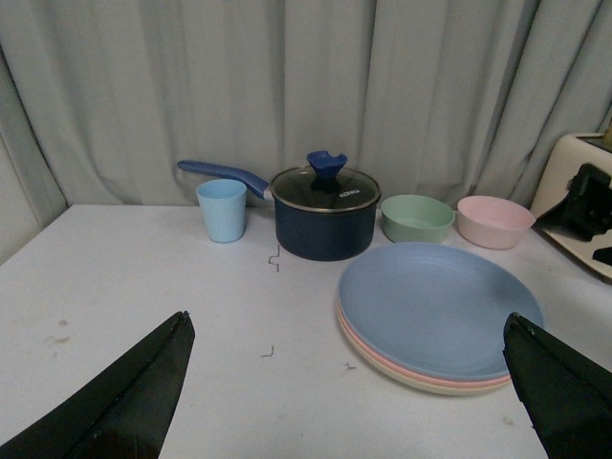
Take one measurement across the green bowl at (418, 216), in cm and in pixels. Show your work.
True size ≈ 11.2 cm
Edge pixels: (382, 218), (453, 220)
Size in the image = √((453 − 382)² + (220 − 218)²) = 71 px
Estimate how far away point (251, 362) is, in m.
0.409
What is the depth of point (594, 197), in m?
0.362
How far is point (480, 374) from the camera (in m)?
0.359
